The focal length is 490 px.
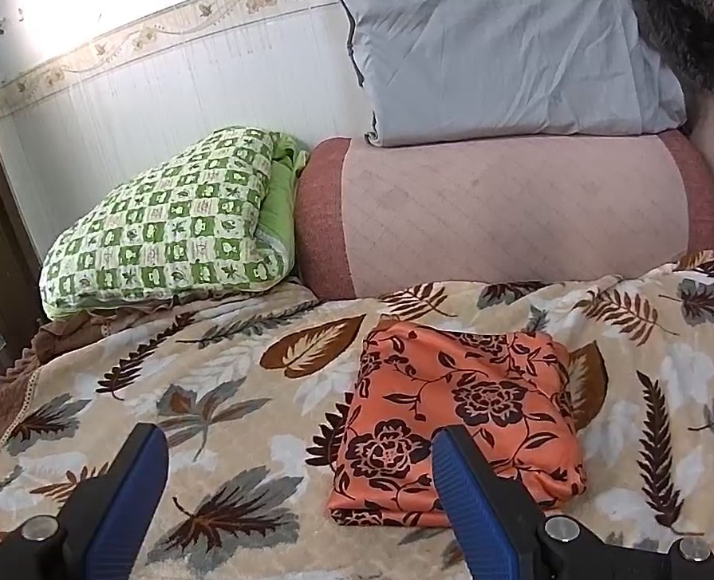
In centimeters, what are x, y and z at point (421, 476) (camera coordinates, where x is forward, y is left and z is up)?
(42.4, -6.2, -16.9)

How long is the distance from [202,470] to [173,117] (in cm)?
86.8

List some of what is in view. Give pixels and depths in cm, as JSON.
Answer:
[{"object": "leaf-print blanket", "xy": [222, 391], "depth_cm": 64.3}]

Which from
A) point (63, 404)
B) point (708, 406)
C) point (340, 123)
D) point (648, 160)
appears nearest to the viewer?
point (708, 406)

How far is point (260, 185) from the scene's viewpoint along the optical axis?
867 millimetres

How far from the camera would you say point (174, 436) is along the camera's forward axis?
565mm

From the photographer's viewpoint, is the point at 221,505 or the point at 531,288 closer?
the point at 221,505

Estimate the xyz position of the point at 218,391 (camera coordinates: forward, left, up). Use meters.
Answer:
(0.644, 0.188, -0.140)

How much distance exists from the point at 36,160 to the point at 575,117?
1362 millimetres

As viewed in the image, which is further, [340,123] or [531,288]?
[340,123]

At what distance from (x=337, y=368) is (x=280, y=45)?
2.346 feet

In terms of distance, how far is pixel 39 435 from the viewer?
1.910 feet

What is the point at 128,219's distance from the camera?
826mm

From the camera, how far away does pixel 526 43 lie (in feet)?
2.565

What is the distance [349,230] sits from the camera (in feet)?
2.726

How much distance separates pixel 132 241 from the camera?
2.635 feet

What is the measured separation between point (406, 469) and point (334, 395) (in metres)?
0.198

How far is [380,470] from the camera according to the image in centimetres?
43.9
